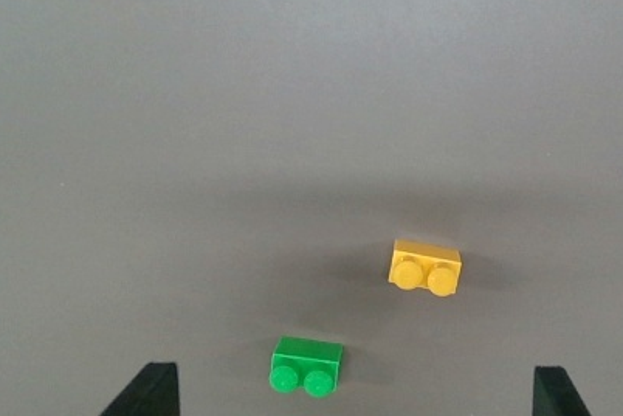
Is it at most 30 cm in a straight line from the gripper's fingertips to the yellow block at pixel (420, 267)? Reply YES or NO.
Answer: NO
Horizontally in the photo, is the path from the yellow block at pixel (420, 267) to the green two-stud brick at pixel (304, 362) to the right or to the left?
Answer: left
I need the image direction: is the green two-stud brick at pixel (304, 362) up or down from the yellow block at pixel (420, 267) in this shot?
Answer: down
